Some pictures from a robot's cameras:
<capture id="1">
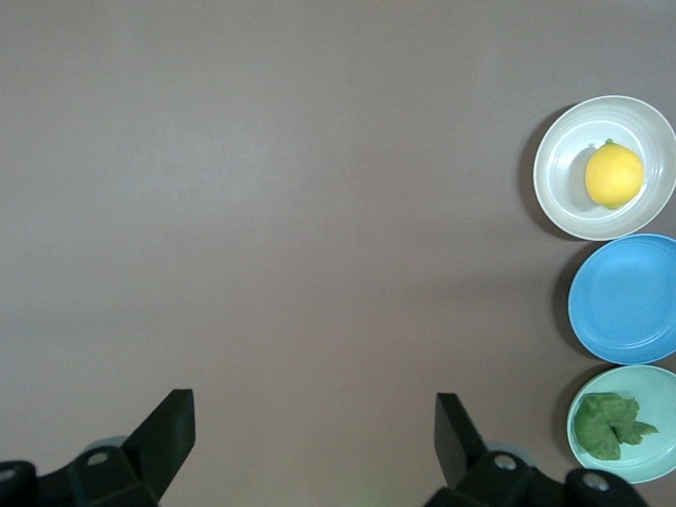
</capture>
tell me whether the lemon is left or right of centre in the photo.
right
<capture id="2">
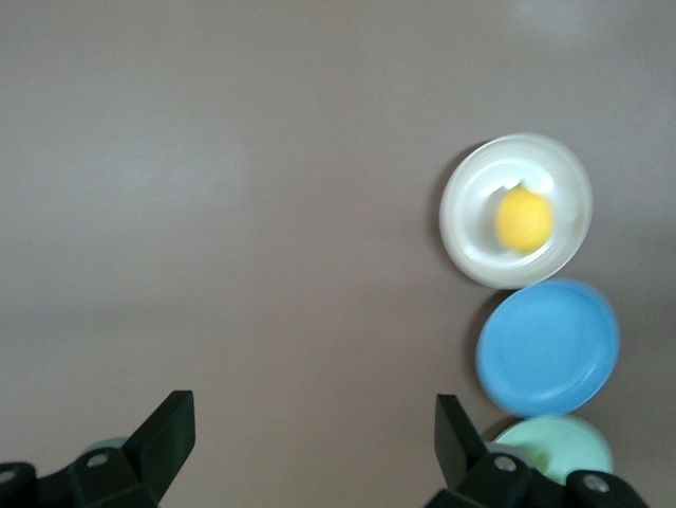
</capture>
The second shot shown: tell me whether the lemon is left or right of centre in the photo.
right
